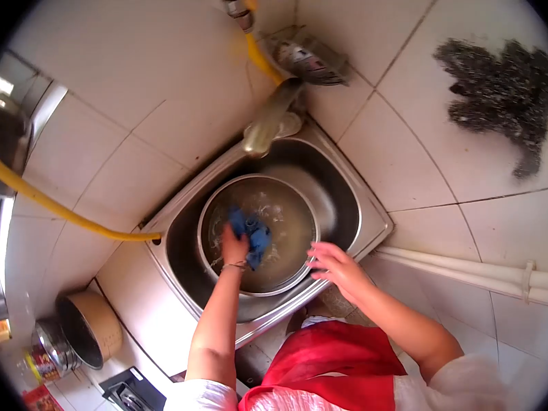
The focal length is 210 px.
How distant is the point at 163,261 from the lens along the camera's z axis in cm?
45.2

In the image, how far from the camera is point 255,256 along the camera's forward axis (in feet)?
1.658

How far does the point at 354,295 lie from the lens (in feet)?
1.089

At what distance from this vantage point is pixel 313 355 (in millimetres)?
456

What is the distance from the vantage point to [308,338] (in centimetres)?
54.1

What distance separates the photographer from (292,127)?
38.1cm

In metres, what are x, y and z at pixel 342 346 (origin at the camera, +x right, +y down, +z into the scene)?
(0.183, 0.386, 0.459)

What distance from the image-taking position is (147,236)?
0.452 m

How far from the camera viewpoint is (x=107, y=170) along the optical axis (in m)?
0.374

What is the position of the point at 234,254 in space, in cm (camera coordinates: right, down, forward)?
(-9.1, 11.0, 46.2)

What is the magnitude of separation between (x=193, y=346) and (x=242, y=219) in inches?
12.96

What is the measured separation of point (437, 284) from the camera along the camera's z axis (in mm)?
472

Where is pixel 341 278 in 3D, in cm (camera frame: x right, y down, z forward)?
(11.9, 13.0, 34.6)
